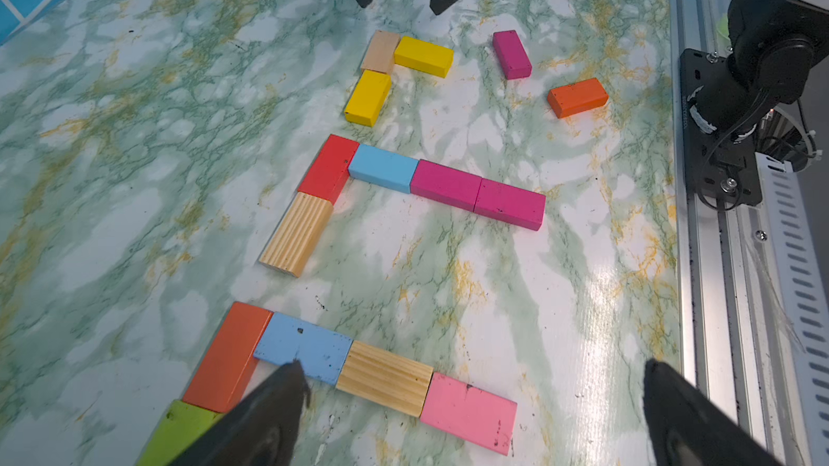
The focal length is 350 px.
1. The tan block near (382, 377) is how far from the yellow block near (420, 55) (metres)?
around 0.298 metres
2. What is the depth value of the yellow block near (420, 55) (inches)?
around 15.5 inches
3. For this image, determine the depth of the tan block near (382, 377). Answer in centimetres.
around 24.0 centimetres
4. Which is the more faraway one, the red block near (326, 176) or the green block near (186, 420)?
the red block
